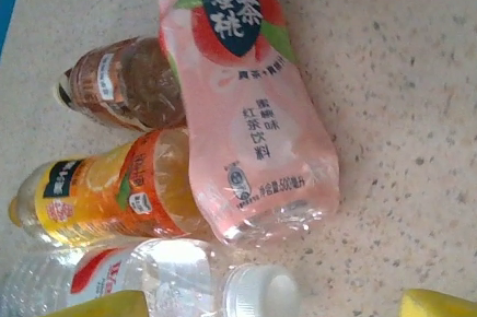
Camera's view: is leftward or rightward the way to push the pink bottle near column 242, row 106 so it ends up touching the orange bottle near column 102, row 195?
Leftward.
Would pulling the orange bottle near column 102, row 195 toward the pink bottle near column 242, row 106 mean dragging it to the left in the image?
No.
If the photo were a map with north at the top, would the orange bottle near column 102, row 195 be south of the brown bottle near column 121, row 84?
Yes.
